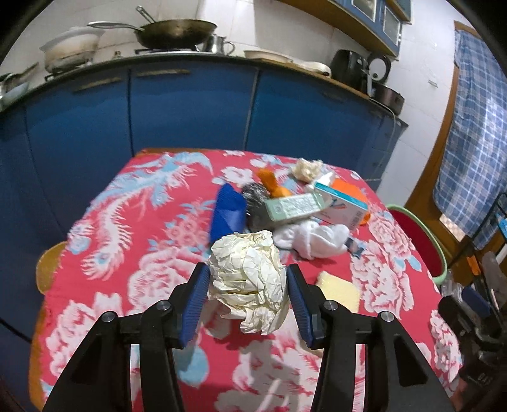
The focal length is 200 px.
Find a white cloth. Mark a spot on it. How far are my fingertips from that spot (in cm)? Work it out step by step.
Where the fingertips would meet: pixel (249, 268), depth ≈ 13.1 cm
White cloth: pixel (310, 239), depth ≈ 21.0 cm
Ahead = object depth − fingertip depth = 21.0 − 13.1 = 7.9 cm
Right of the fingertips ≈ 6.8 cm
Down from the fingertips ≈ -1.0 cm
Total distance = √(ahead² + right² + down²) = √(7.9² + 6.8² + (-1.0)²) = 10.5 cm
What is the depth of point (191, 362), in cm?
12.6
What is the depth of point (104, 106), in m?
0.361
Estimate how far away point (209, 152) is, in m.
0.423
